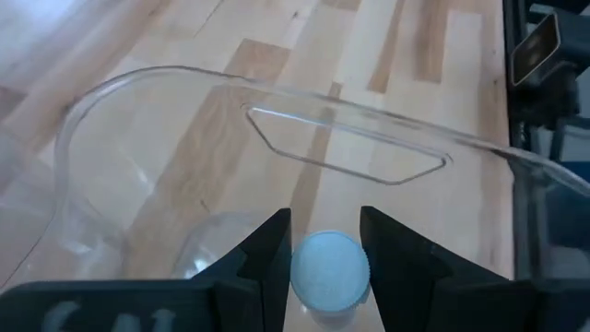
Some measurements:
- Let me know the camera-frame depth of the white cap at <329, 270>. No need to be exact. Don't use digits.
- nine centimetres
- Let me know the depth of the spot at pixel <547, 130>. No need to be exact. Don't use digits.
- twenty-two centimetres
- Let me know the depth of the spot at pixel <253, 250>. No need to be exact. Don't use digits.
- seven centimetres
